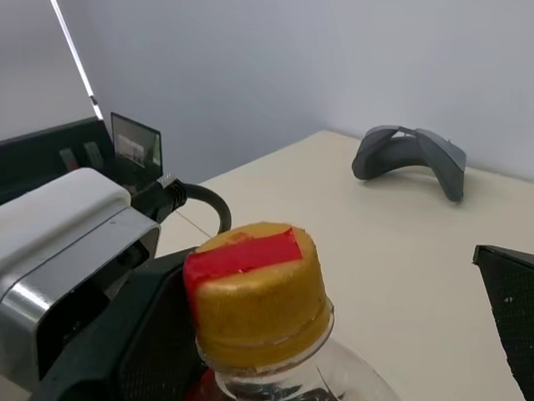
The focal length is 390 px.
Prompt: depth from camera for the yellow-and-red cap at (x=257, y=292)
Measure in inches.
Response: 2.8

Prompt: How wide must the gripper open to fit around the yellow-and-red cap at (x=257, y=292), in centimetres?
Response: 2.6

